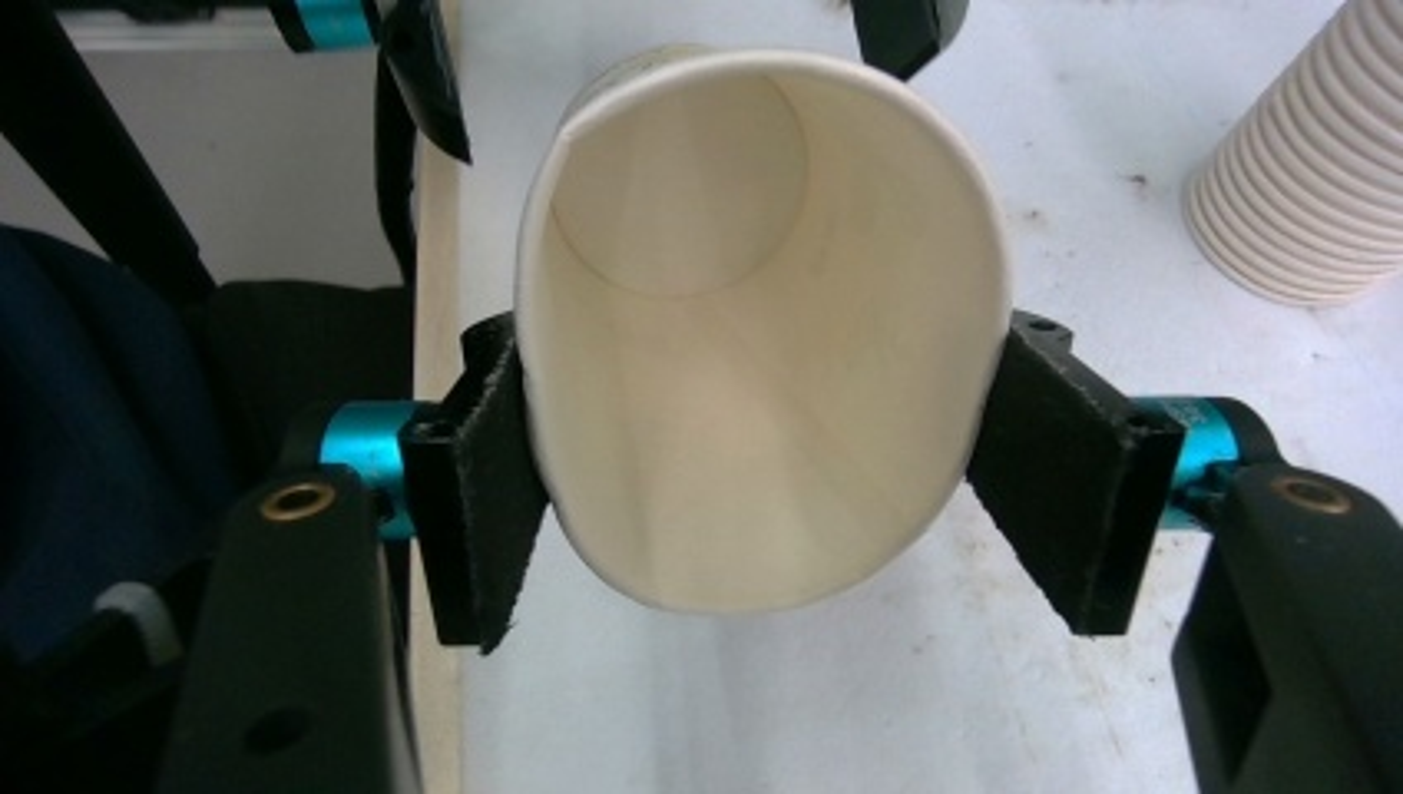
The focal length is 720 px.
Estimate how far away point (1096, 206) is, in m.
0.270
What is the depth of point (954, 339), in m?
0.099
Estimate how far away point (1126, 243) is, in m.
0.262
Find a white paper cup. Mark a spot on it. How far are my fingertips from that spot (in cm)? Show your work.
Where the fingertips would meet: pixel (757, 438), depth ≈ 11.2 cm
White paper cup: pixel (762, 282), depth ≈ 14.5 cm
Ahead = object depth − fingertip depth = 14.5 − 11.2 = 3.3 cm
Right of the fingertips ≈ 0.4 cm
Down from the fingertips ≈ -2.9 cm
Total distance = √(ahead² + right² + down²) = √(3.3² + 0.4² + (-2.9)²) = 4.4 cm
